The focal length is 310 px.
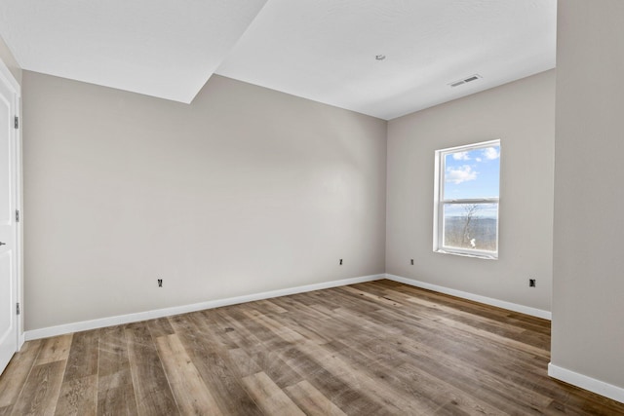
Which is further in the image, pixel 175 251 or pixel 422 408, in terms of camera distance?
pixel 175 251

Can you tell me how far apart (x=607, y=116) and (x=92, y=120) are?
4.32 meters

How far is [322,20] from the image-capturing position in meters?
2.68

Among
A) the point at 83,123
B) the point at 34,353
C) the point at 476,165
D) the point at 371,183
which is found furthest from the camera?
the point at 371,183

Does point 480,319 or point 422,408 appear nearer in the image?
point 422,408

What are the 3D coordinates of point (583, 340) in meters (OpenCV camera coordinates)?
(1.87, 0.91, 2.14)

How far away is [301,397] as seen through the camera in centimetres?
201

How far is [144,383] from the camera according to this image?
217 cm

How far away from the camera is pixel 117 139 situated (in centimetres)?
327

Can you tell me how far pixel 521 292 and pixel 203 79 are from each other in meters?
4.32

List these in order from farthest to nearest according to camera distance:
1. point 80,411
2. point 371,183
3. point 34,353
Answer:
point 371,183 > point 34,353 > point 80,411

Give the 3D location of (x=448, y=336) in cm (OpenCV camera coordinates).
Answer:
(133, 125, 302)

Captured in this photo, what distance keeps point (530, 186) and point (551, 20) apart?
181 cm

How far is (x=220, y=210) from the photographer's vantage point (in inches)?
153

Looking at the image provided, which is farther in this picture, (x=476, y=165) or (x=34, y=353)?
(x=476, y=165)

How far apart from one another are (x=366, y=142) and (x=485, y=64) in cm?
220

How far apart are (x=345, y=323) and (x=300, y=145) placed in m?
2.55

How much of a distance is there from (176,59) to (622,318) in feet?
12.2

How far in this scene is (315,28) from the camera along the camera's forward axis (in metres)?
2.79

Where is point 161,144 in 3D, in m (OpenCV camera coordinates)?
(-1.70, -0.72, 3.51)

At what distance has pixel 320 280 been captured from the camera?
15.8 feet

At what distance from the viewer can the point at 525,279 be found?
375cm

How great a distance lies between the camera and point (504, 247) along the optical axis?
3947mm
